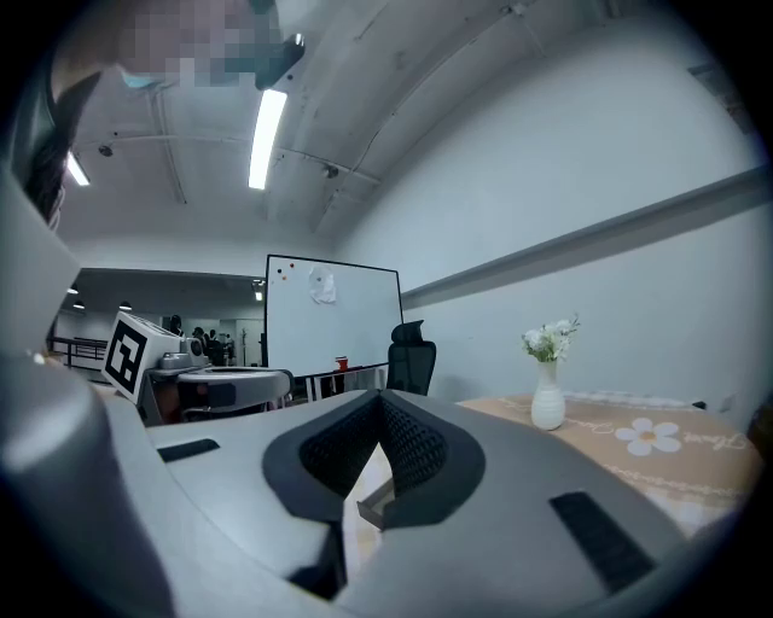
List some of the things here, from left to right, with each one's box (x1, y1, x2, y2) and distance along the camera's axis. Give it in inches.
- whiteboard: [266, 255, 402, 377]; 48.7 in
- black office chair: [386, 320, 436, 396]; 47.5 in

